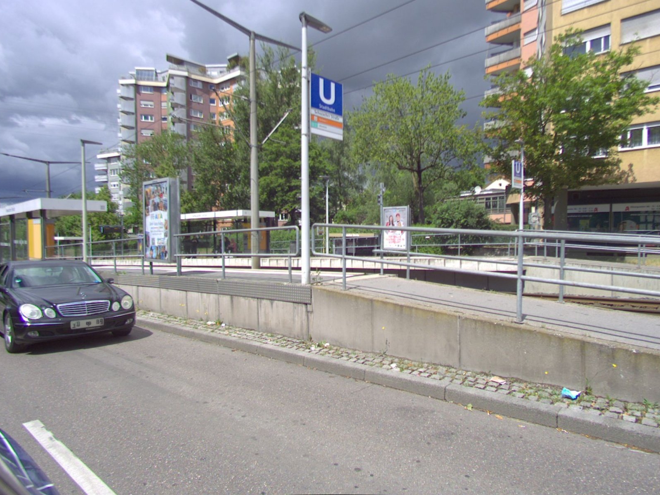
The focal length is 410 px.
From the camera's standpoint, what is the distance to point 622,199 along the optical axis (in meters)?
24.4

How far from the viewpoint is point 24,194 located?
3504 cm

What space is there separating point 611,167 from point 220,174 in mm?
37866

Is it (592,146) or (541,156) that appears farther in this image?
(541,156)

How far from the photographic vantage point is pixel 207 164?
161 ft

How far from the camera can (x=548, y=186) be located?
831 inches

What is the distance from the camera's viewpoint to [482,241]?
25.7 metres

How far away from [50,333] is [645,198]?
28.8 m

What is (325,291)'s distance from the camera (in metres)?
5.80

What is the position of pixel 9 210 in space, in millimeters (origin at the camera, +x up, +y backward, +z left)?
(1682, -19766, 15142)

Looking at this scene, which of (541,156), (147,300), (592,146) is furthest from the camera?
(541,156)

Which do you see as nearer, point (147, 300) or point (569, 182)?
point (147, 300)

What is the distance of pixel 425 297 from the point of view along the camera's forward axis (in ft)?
17.6

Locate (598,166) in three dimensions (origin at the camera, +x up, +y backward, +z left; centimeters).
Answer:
(431, -2234, -1476)

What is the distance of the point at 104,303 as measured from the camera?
7.52 m

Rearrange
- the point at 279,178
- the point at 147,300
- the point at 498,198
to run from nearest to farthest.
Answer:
the point at 147,300 < the point at 279,178 < the point at 498,198

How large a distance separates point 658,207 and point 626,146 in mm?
4684

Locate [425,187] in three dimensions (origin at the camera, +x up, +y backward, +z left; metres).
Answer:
(4.93, -34.28, -8.04)

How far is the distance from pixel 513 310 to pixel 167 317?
7.19 meters

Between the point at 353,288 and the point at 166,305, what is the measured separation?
5.07 meters

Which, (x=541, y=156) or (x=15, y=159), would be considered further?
(x=15, y=159)

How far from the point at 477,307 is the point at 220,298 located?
15.4 ft

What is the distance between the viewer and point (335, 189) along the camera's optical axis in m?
49.8
